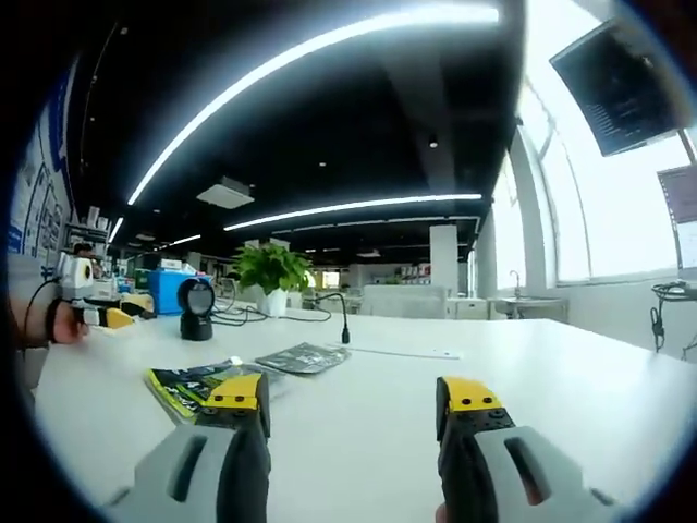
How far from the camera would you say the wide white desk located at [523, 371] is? Approx. 0.9 feet.
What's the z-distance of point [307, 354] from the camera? Approx. 1.3 feet.
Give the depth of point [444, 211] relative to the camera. Approx. 15.3 feet.
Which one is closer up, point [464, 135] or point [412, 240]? Point [464, 135].
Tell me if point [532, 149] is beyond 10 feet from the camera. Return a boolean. False
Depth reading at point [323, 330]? Approx. 2.2 feet.
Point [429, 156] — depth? Approx. 9.3 feet.
